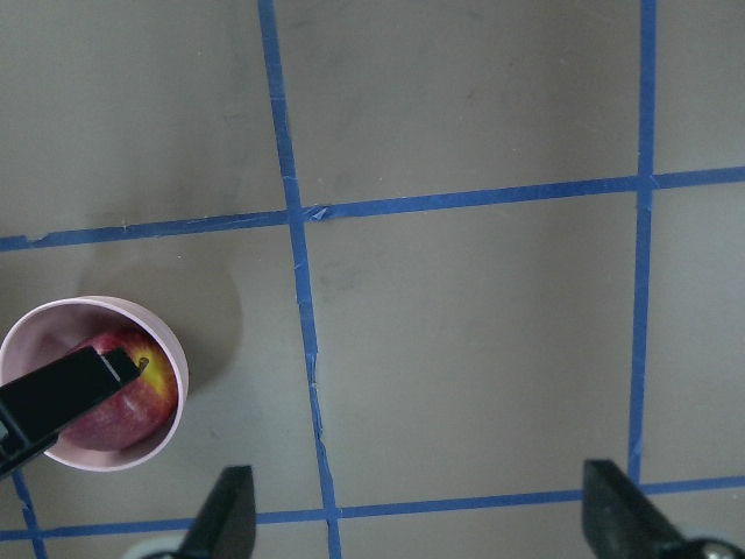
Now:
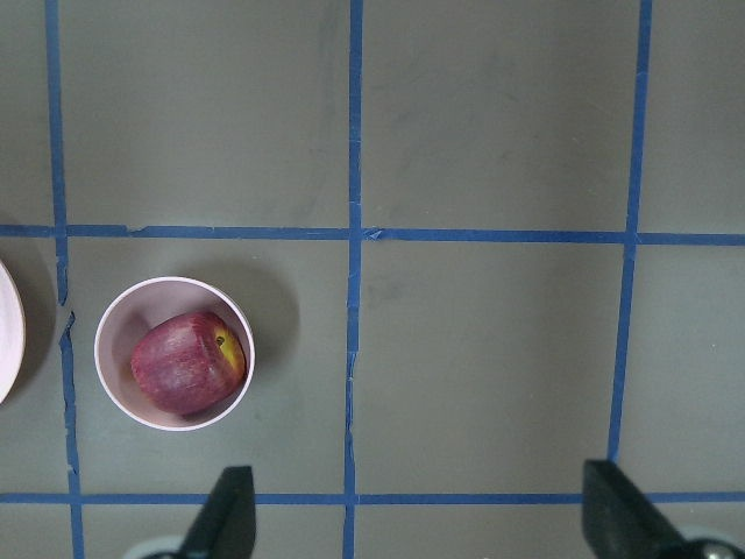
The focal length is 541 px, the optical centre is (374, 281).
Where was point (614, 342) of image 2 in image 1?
[630, 314]
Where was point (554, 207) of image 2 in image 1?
[542, 154]
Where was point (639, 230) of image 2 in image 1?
[655, 170]
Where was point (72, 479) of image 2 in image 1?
[28, 515]
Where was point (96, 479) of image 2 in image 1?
[50, 514]
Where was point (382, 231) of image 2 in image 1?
[327, 208]
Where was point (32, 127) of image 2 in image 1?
out of view
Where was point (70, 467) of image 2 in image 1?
[23, 504]
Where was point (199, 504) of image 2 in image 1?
[167, 531]
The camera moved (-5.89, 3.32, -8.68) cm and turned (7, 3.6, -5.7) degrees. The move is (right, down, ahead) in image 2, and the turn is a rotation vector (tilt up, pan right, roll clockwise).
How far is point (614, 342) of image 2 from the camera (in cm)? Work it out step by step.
Match in image 1: (630, 314)
Lens distortion: small
With the camera's turn undone = (630, 314) rotated by (-7, -3.6, 5.7) degrees = (586, 403)
Parallax in y = 403 - 342 = 61 px
Pixels from centre = 403 - 281 = 122 px
Depth = (focal length · move down - pixels from centre · move ahead) / parallax = (541 · 3.32 - 122 · (-8.68)) / 61 = (1796.12 - (-1058.96)) / 61 = 2855.08 / 61 = 46.8 cm
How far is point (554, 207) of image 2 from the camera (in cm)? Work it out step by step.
Match in image 1: (542, 154)
Lens distortion: small
With the camera's turn undone = (542, 154) rotated by (-7, -3.6, 5.7) degrees = (511, 239)
Parallax in x = 511 - 554 = -43 px
Pixels from centre = 511 - 374 = 137 px
Depth = (focal length · move right - pixels from centre · move ahead) / parallax = (541 · (-5.89) - 137 · (-8.68)) / (-43) = (-3186.49 - (-1189.16)) / (-43) = -1997.33 / (-43) = 46.4 cm
